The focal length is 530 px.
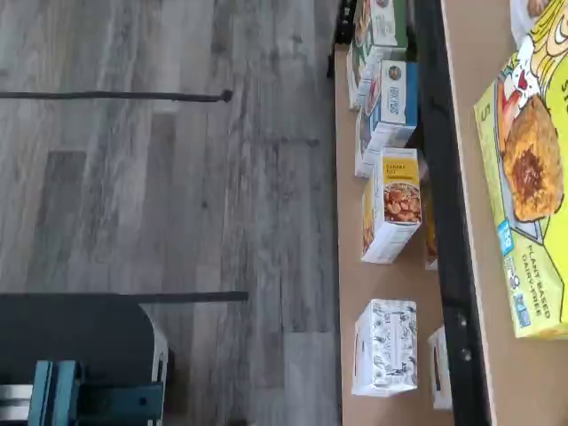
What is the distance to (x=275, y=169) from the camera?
108.6cm

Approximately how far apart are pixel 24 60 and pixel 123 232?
0.465 m

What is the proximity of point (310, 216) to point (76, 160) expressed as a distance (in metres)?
0.490

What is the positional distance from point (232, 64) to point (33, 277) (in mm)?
595

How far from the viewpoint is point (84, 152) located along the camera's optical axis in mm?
1103

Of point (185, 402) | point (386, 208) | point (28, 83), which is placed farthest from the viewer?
point (28, 83)

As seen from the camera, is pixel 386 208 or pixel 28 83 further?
pixel 28 83

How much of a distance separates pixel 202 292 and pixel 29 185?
420 millimetres

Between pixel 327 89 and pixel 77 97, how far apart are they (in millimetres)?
531

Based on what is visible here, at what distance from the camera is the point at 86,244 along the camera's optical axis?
3.432ft

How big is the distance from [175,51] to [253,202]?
15.58 inches

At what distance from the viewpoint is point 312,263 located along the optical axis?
3.361ft

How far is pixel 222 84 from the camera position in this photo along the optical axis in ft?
3.772

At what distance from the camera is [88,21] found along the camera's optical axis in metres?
1.201

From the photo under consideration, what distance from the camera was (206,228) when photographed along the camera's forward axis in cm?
104.9

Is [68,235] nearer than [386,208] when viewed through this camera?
No

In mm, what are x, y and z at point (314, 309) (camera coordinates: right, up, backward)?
(43, -161, -998)

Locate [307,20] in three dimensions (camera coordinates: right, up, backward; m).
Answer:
(0.036, 0.453, -1.205)

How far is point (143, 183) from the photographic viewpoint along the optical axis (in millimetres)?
1081

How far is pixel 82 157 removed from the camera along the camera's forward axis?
1099 mm

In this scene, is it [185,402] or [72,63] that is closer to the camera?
[185,402]

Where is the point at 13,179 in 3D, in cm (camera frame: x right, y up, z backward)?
(-56.1, 8.7, -108.8)

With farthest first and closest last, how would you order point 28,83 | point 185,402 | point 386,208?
point 28,83
point 185,402
point 386,208
